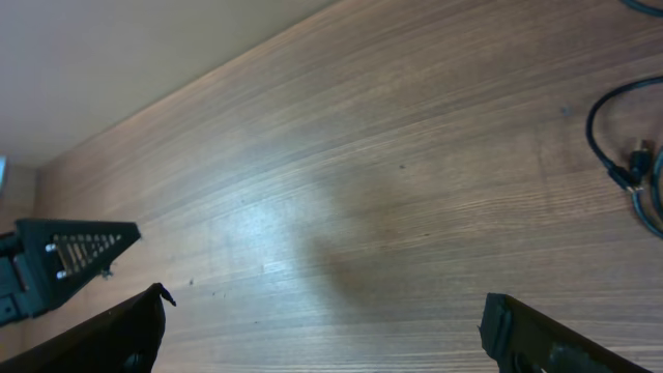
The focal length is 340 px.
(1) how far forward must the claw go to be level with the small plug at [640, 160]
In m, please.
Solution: 0.224 m
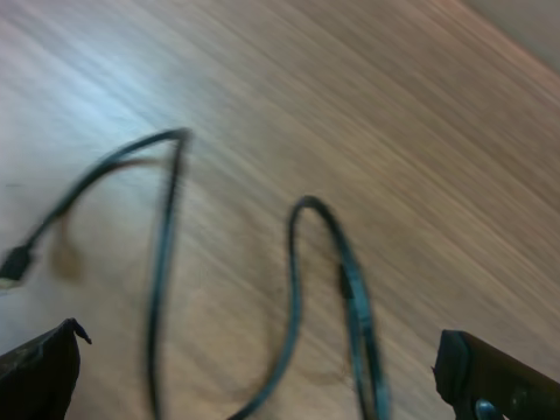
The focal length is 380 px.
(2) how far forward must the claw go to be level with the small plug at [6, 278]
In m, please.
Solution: 0.112 m
